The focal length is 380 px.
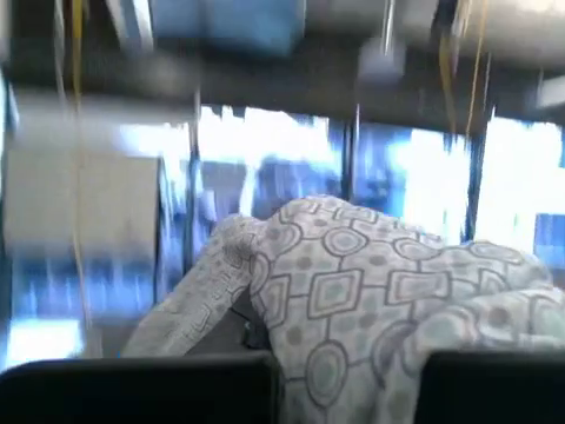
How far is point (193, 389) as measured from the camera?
0.116 feet

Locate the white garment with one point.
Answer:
[347, 312]

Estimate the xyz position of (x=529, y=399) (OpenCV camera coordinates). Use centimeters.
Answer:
(2.4, 1.8, 3.9)

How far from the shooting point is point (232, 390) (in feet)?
0.118

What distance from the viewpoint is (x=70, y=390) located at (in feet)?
0.113

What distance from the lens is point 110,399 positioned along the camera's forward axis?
0.035m

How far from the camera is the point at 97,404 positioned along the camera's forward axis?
3.5 centimetres

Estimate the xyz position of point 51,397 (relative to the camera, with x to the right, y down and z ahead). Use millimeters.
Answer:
(-22, 18, 35)

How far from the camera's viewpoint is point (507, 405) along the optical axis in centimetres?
3.9

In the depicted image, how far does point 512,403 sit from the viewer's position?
39 mm

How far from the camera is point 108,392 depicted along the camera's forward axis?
3.5 centimetres
